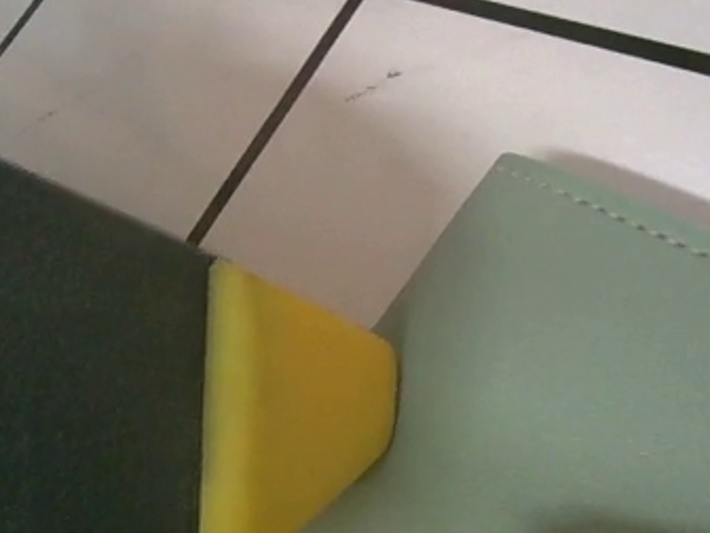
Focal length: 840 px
I'd like the distance from the camera to the spot at pixel column 415, row 250. I need it in centimetres. Just the number.
=> 14.4
Camera-to-spot at pixel column 28, row 250 range, in centimetres? Just the number.
=> 7.8
Tell me how far into the scene the spot at pixel column 537, row 290 sits, measured from the camera. I need it in centimetres. Just the number.
=> 11.2
